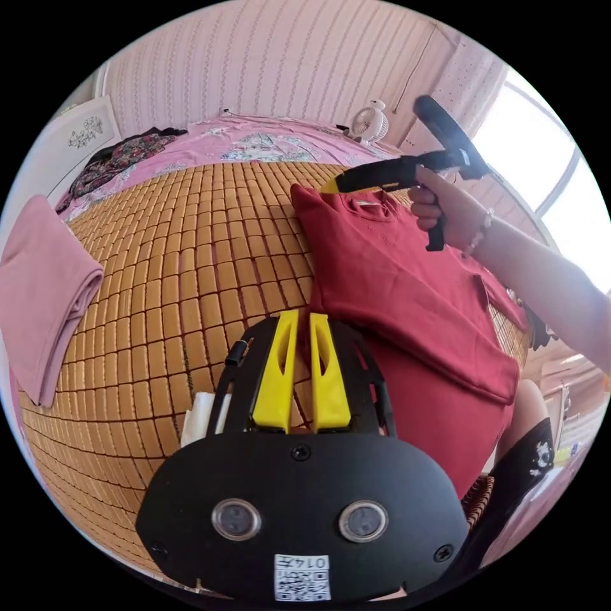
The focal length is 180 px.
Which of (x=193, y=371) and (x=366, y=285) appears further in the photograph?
(x=366, y=285)

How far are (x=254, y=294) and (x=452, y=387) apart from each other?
0.30 m

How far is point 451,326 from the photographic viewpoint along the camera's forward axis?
9.66 inches

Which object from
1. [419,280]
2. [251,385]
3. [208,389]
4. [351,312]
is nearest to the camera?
[251,385]

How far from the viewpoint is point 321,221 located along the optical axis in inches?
9.33

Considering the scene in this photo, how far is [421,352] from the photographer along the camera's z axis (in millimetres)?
196

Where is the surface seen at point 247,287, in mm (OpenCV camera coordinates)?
(-72, -28, 202)

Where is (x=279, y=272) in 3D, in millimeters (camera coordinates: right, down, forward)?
(-37, -48, 222)

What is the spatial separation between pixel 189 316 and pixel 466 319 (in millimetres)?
443

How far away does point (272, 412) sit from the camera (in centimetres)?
6.2

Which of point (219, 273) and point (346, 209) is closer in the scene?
point (219, 273)

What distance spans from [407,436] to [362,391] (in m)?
0.16

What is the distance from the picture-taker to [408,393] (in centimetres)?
17.9

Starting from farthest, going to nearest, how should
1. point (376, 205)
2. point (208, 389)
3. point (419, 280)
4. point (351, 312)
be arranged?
point (376, 205) → point (419, 280) → point (351, 312) → point (208, 389)

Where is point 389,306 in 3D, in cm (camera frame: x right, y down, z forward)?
(10.6, -0.6, 22.3)

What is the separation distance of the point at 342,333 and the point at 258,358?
1.93 inches

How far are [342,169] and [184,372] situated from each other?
608 mm

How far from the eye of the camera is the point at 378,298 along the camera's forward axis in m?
0.22

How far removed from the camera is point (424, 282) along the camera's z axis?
0.917 feet

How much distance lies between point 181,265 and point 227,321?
0.11m

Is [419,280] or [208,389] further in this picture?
[419,280]

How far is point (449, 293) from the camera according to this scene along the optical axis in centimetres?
28.7

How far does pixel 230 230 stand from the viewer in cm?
23.3
